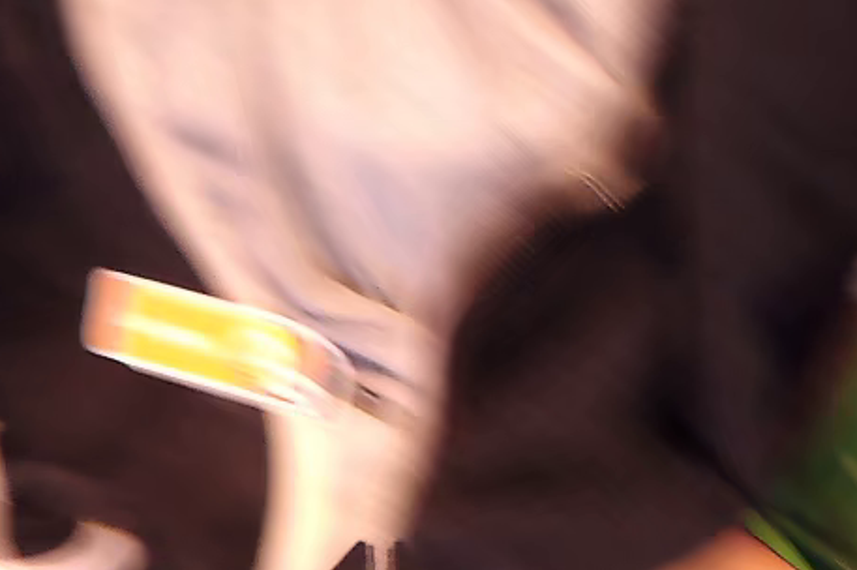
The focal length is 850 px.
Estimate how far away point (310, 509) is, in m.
0.32
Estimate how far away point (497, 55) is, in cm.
27.2
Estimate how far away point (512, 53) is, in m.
0.27
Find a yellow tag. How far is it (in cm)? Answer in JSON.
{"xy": [244, 353], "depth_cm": 33.1}
